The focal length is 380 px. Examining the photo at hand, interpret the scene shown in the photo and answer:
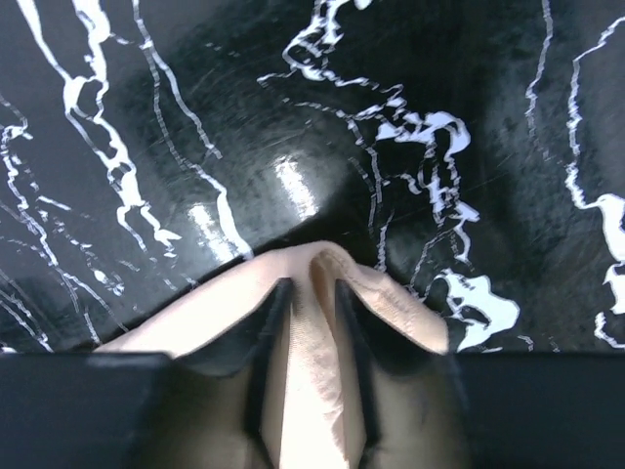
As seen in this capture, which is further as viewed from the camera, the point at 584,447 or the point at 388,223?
the point at 388,223

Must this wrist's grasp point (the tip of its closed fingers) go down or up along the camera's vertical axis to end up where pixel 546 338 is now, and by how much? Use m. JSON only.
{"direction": "down", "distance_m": 0.024}

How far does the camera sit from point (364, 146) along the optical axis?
0.142m

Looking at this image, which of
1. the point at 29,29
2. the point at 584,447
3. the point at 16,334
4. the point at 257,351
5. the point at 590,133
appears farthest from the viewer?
the point at 16,334

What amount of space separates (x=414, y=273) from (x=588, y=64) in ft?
0.302

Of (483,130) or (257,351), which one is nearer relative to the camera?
(257,351)

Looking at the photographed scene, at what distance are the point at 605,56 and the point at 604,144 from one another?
0.027 m

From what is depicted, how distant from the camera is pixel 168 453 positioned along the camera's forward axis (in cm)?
3.5

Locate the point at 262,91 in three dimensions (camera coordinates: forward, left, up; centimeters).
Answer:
(14.1, 2.0, 5.4)

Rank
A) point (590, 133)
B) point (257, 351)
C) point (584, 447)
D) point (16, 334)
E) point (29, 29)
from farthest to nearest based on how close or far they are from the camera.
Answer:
point (16, 334) > point (29, 29) > point (590, 133) > point (257, 351) > point (584, 447)

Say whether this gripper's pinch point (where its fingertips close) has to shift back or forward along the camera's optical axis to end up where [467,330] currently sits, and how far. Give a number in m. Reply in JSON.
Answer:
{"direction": "forward", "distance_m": 0.021}

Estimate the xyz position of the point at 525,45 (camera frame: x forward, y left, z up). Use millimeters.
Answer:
(116, -64, 59)

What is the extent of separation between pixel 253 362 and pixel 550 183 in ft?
0.392

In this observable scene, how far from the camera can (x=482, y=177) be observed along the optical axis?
13.7 centimetres

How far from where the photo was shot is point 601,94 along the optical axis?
0.117m

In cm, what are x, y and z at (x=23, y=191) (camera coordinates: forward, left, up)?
(19.3, 15.0, 2.4)

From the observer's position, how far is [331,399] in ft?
0.613

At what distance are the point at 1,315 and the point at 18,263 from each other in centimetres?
5.8

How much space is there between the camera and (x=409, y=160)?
141 millimetres

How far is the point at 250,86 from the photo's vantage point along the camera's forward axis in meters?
0.141

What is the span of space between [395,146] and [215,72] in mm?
72

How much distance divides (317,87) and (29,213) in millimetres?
170

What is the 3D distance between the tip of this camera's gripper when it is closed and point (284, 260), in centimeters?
2.4

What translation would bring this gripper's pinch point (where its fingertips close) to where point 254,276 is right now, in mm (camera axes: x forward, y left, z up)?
(27, 27, 2)

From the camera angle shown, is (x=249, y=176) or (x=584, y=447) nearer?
(x=584, y=447)

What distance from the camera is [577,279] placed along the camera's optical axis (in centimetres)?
14.7

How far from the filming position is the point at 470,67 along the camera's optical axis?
12.2 centimetres
